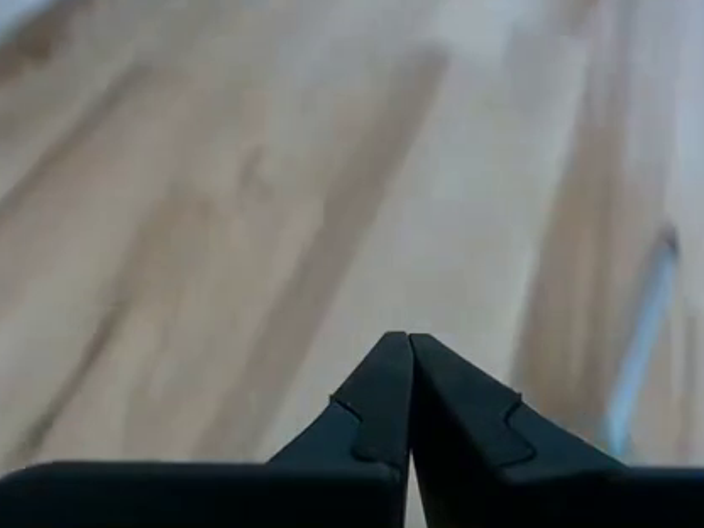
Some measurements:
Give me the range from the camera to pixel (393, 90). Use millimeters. 271 mm
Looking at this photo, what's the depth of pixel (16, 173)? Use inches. 9.6 in
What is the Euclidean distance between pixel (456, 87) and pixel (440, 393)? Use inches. 8.9 in
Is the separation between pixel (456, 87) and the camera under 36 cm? Yes
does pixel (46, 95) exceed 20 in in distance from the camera No
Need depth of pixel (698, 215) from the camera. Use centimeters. 22.7 cm
